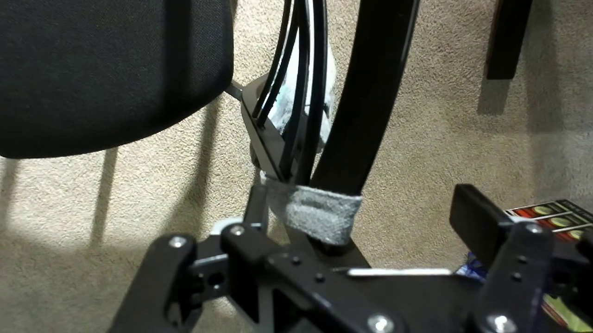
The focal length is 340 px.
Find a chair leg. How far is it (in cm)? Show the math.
Position in the image: (509, 24)
Opposite edges: (491, 35), (522, 42)
Apparent span = sqrt((522 - 491)**2 + (42 - 35)**2) = 32 px
Real span ~ 8.9 cm
Depth = focal length * real span / apparent span = 340 * 8.9 / 32 = 94.6 cm
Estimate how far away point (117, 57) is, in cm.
50.1
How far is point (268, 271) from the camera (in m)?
0.091
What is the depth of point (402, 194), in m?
1.165
